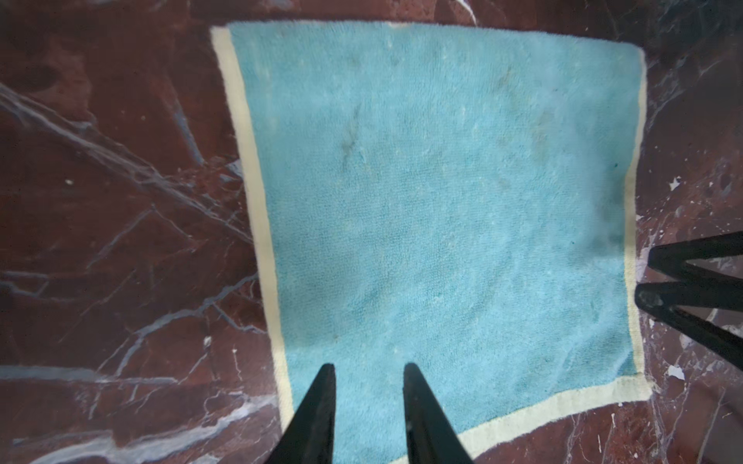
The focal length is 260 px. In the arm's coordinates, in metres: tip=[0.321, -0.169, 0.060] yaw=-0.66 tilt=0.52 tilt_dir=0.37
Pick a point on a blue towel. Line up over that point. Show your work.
Blue towel: pixel (447, 145)
Spot straight below the gripper: (341, 328)
Error right in the image ≈ 0.060 m
Error up in the image ≈ 0.094 m
Image right, in the arm's axes = (cos(yaw), sin(yaw)) = (cos(-0.66), sin(-0.66)) = (0.790, -0.613)
Image up, in the arm's axes = (-sin(yaw), cos(yaw)) = (0.613, 0.790)
Move = error right × image right + error up × image up = 0.060 × (0.790, -0.613) + 0.094 × (0.613, 0.790) = (0.105, 0.037) m
Target = tip + move = (0.321, -0.169) + (0.105, 0.037) = (0.426, -0.132) m
Distance to move = √(0.105² + 0.037²) = 0.111 m
Already lined up (within 0.02 m)? 0.111 ≥ 0.02, so no
